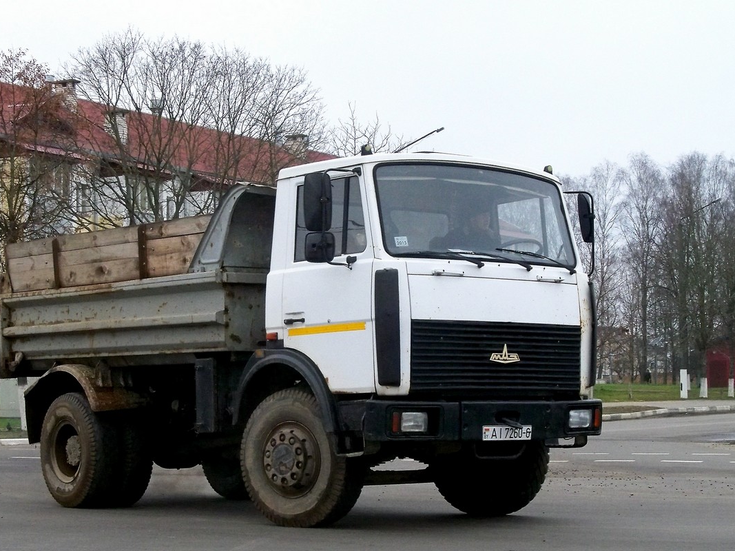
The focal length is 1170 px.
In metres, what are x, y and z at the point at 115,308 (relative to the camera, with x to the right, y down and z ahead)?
(-2.14, 0.28, 9.92)

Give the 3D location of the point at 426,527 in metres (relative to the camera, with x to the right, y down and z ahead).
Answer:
(0.44, 1.86, 8.62)

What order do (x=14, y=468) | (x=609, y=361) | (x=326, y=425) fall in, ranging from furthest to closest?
(x=609, y=361) → (x=14, y=468) → (x=326, y=425)

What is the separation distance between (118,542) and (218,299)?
2008 millimetres

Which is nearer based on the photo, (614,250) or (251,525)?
(251,525)

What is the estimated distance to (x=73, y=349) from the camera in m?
10.5

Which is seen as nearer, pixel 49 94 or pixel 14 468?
pixel 14 468

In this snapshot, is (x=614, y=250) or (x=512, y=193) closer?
(x=512, y=193)

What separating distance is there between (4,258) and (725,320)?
52068mm

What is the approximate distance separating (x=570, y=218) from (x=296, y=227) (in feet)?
7.24

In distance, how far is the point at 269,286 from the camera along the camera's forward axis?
8643 mm

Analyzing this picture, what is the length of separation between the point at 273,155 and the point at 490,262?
2531cm

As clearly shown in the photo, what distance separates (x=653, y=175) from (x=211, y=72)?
145 feet

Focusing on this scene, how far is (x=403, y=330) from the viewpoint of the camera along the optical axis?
7.70 m

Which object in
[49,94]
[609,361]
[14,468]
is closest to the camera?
[14,468]

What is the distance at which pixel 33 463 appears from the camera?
54.9ft

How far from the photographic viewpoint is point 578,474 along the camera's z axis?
14192 millimetres

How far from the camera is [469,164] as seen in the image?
8.60m

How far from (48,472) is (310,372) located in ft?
12.3

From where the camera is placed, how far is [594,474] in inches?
563

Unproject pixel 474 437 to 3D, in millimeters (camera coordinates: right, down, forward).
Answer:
(721, 1095, 7896)

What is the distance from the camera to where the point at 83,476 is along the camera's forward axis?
401 inches

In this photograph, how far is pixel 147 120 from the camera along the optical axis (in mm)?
33359
